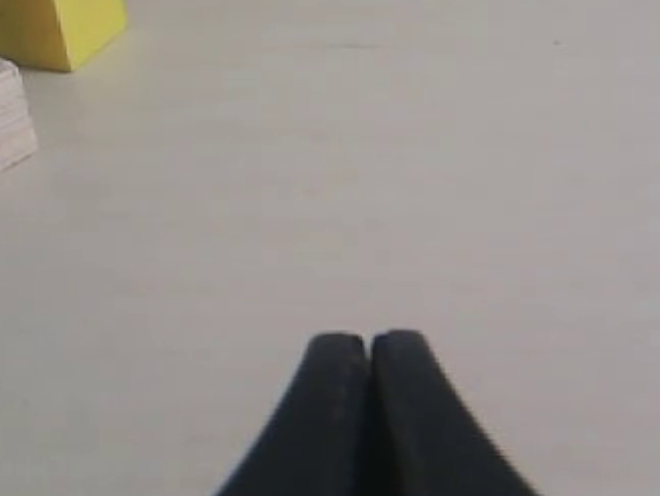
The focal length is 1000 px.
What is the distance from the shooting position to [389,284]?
1.340 feet

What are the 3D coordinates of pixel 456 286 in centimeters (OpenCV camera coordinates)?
(5.1, 1.5, 40.4)

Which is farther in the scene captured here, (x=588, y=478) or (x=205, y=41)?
(x=205, y=41)

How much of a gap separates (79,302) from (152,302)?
0.099 feet

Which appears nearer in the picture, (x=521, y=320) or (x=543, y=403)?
(x=543, y=403)

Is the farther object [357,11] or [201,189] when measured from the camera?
[357,11]

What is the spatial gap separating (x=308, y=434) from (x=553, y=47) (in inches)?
19.19

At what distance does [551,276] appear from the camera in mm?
404

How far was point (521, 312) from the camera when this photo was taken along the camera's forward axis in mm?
389

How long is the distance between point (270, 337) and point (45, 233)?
0.13 meters

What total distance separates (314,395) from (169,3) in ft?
1.84

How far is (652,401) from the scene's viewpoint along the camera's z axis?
0.35 m

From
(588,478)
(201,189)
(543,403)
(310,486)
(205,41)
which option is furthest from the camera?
(205,41)

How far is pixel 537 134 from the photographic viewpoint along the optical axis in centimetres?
48.2

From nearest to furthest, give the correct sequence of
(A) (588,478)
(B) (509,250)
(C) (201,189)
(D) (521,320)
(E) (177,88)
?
(A) (588,478) < (D) (521,320) < (B) (509,250) < (C) (201,189) < (E) (177,88)

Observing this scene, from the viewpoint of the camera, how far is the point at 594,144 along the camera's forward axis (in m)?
0.47

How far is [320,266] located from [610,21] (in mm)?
260

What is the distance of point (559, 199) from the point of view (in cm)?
44.2

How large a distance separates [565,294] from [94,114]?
271 mm

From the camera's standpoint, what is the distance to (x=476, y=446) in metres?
0.09

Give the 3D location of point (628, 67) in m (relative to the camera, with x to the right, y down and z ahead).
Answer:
(0.160, -0.096, 0.523)

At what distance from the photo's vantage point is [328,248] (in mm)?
428

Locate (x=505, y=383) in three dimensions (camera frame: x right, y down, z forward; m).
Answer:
(0.063, 0.048, 0.364)
